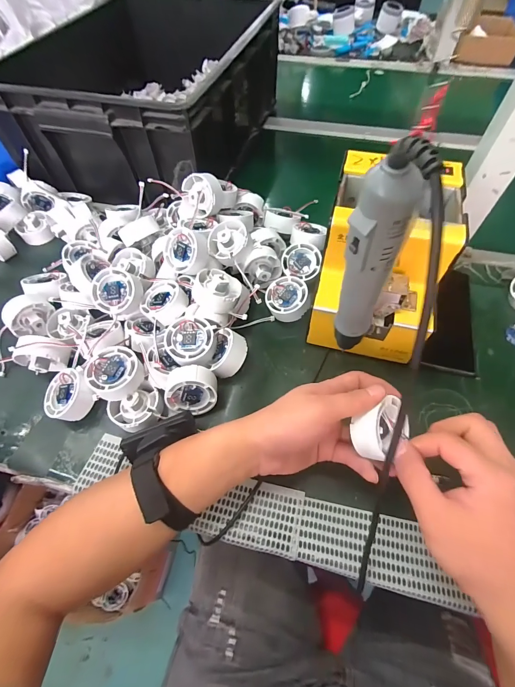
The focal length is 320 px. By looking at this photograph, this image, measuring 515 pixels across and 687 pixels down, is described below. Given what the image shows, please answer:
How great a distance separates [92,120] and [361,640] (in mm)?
801

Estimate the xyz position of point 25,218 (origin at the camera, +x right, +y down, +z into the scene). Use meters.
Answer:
(-0.366, -0.197, 0.506)

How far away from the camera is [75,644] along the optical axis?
82.4cm

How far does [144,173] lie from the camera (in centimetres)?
48.8

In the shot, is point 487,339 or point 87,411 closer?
point 87,411

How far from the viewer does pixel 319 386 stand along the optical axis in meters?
0.281

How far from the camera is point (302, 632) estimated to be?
0.402 meters

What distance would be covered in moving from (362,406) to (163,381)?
0.203 m

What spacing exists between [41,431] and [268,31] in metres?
0.761

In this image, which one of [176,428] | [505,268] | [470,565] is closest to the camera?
[470,565]

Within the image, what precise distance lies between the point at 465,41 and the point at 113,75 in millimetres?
900

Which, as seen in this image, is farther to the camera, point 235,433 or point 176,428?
point 176,428

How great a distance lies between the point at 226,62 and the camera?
0.454 m

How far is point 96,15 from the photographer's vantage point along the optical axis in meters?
0.665

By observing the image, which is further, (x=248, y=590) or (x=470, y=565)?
(x=248, y=590)

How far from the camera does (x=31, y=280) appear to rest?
0.429m

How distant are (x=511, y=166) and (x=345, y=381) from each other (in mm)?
304

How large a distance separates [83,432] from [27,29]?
32.32 inches

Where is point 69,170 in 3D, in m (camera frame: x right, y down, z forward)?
(-0.302, -0.279, 0.515)

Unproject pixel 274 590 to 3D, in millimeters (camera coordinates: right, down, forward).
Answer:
(21, 314, 407)

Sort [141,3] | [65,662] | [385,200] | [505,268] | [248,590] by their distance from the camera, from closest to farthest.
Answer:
[385,200] < [248,590] < [505,268] < [141,3] < [65,662]

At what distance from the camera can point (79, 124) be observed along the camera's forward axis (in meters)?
0.434

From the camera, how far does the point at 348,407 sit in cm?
25.1
